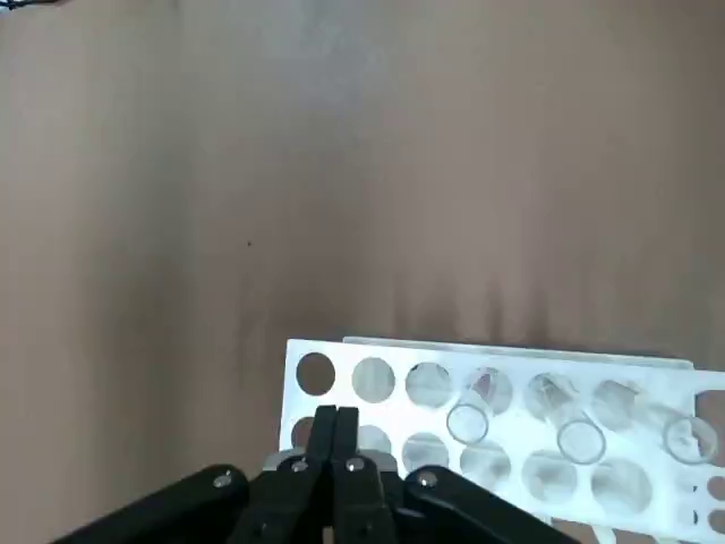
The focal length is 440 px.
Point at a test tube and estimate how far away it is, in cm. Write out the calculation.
Location: (580, 439)
Edge pixels: (545, 374), (593, 463)
Size in the image = √((593 - 545)² + (463 - 374)²) = 101 px
Real size ≈ 4.7 cm
Depth = focal length × real size / size in the image = 440 × 4.7 / 101 = 20.5 cm
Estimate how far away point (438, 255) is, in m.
0.32
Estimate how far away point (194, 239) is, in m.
0.38
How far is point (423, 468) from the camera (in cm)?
10.8
